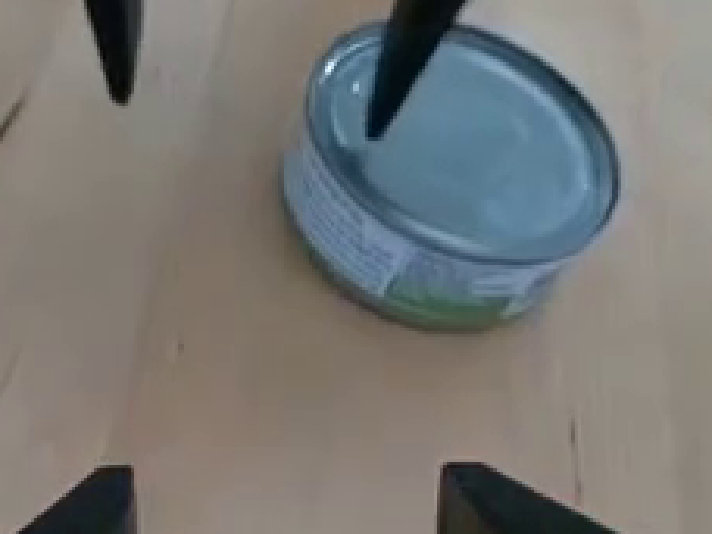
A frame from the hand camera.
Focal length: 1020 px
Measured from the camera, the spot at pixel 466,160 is 27.3 cm away.
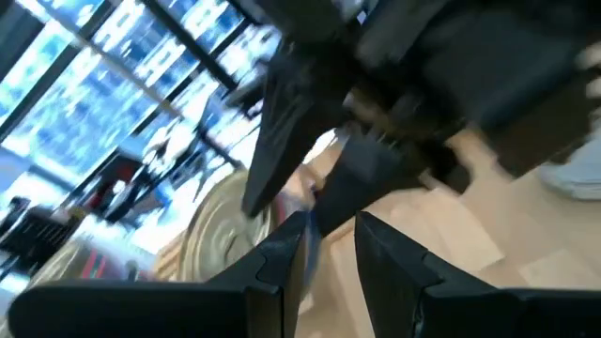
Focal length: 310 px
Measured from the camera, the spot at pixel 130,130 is 307.5 cm away.
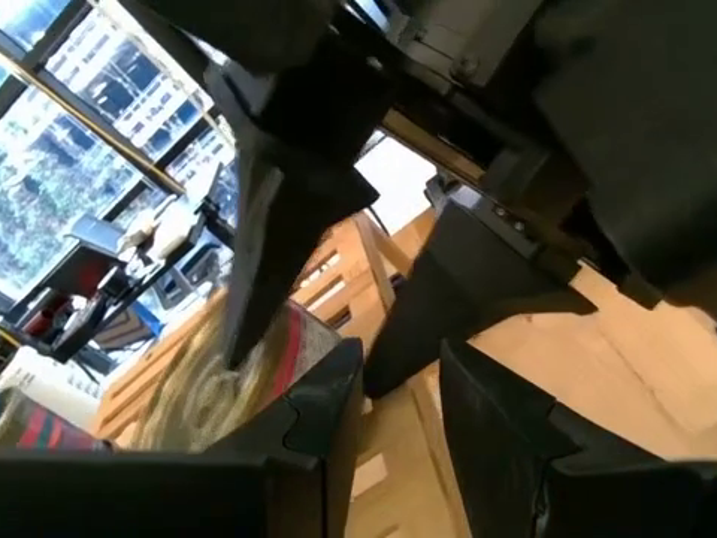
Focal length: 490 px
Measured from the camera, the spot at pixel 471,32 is 10.4 cm away.
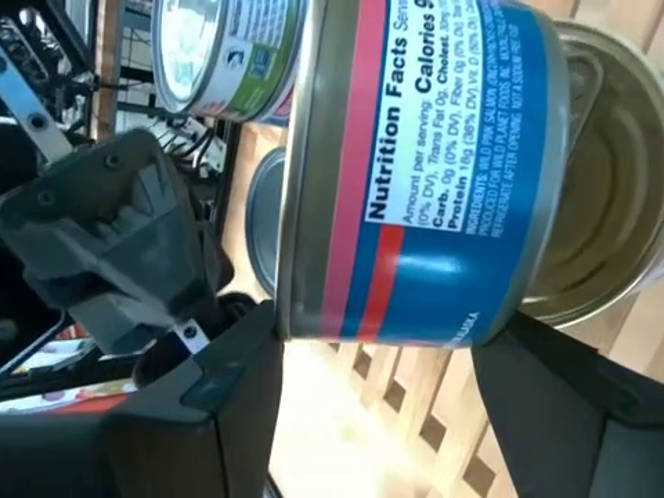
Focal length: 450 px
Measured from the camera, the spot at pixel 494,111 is 7.6 cm away.
